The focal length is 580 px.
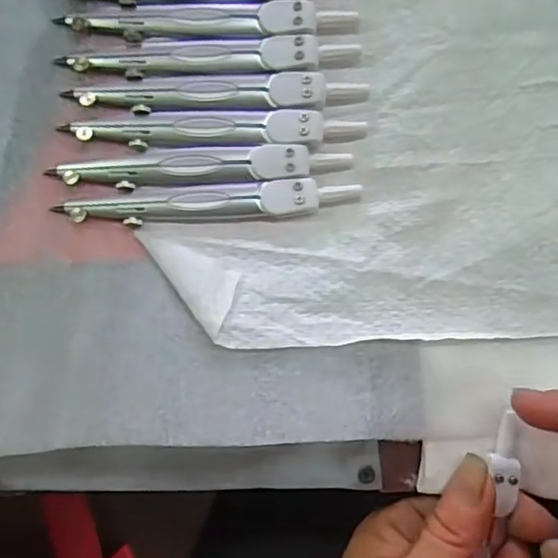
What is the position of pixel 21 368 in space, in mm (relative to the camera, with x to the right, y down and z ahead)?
(-102, 35, 231)

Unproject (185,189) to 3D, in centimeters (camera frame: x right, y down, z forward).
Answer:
(-4.0, -3.9, 25.0)

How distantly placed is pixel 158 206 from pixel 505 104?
0.507ft

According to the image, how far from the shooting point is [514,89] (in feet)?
0.82

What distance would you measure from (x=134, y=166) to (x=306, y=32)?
9.3 cm

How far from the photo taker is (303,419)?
0.715ft

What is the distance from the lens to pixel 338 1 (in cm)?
25.3

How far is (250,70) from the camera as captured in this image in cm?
24.9

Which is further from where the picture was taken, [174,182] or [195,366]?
[174,182]

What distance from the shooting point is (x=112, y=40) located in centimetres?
25.5

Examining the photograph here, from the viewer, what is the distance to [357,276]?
23.9 centimetres

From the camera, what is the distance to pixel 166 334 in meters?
0.23

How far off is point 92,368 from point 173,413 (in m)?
0.04

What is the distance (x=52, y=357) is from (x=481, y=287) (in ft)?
0.58

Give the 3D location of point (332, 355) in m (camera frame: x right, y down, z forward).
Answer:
(0.021, 0.030, 0.231)

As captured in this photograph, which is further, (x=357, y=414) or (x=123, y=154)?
(x=123, y=154)

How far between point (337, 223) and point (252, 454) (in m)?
0.10

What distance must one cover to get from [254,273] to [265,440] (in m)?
0.07

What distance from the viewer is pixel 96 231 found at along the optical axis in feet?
0.82

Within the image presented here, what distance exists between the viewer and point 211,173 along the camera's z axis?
0.817 ft

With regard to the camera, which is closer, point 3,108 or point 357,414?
point 357,414
